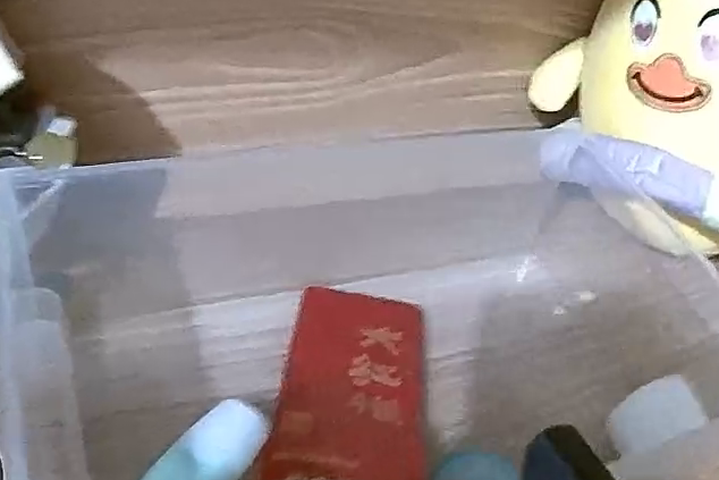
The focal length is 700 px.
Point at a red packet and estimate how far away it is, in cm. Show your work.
Position in the image: (354, 378)
Edge pixels: (281, 385), (423, 409)
Apparent span = sqrt((423 - 281)^2 + (409 - 385)^2) = 144 px
Physical span: about 5.4 cm
Depth = focal length * physical span / apparent span = 700 * 5.4 / 144 = 26.3 cm
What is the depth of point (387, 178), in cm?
28.4
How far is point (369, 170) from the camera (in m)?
0.28
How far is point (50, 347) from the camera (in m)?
0.25
